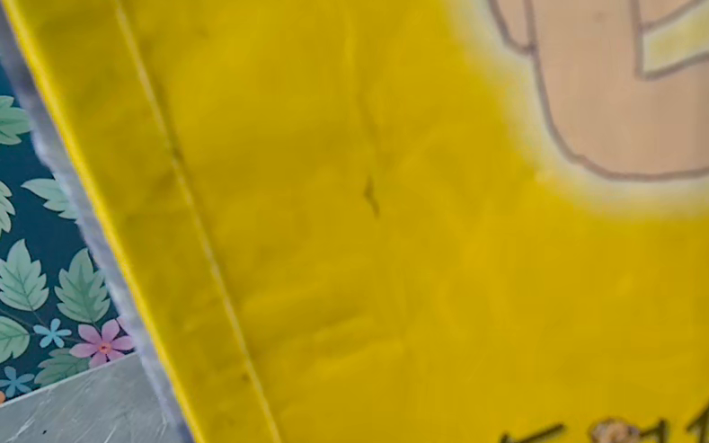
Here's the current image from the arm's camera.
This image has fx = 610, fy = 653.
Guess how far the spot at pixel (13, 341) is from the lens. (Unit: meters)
roughly 0.654 m
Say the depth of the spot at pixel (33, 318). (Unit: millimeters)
roughly 650 mm
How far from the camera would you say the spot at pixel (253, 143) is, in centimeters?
roughly 6.2 cm
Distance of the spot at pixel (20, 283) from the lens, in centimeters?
roughly 63.5 cm
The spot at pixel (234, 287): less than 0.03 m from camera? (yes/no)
no
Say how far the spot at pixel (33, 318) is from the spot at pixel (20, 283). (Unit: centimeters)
roughly 3.8 cm
